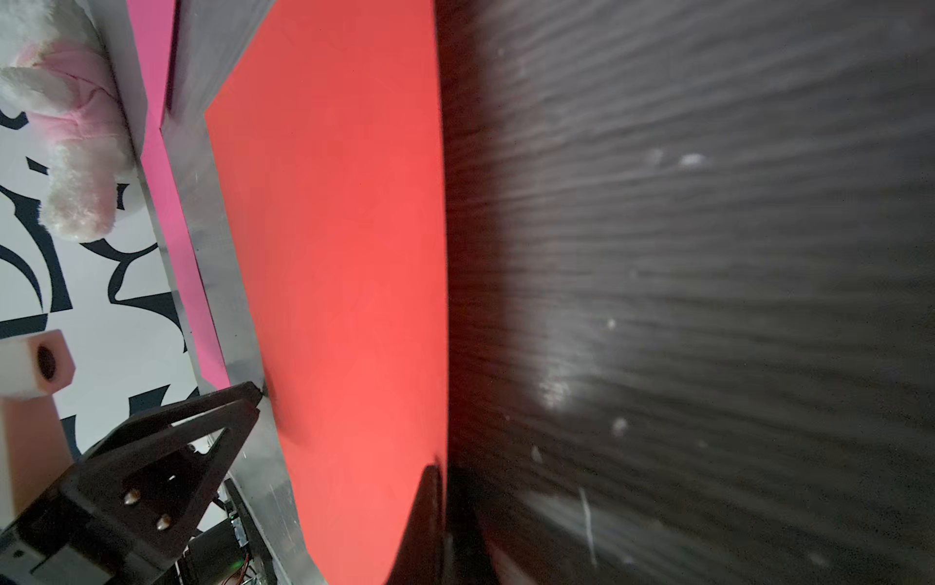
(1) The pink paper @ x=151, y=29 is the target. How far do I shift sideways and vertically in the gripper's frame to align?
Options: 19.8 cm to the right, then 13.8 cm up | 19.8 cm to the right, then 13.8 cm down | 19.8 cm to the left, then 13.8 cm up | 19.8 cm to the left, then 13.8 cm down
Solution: 19.8 cm to the left, then 13.8 cm up
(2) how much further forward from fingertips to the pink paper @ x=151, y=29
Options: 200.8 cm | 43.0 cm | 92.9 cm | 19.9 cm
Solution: 19.9 cm
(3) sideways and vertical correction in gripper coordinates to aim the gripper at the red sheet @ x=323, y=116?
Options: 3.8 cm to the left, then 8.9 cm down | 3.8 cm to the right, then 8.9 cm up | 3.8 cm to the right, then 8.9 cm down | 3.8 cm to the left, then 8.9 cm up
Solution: 3.8 cm to the left, then 8.9 cm up
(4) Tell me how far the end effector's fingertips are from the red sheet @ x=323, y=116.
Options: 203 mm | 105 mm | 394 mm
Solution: 105 mm
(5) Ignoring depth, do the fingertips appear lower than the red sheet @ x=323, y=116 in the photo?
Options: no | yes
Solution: yes
